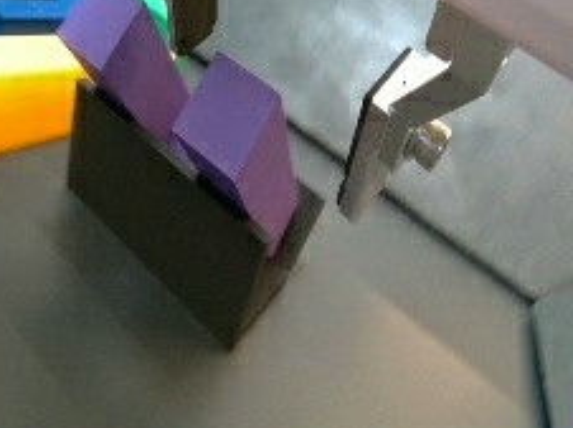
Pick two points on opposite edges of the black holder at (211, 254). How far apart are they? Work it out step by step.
Physical size ≈ 12.8 cm
Edges: (68, 172), (285, 276)
Size in the image = √((285 - 68)² + (276 - 172)²) = 241 px
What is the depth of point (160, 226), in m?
0.191
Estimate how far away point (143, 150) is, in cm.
18.7
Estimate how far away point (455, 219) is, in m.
0.346
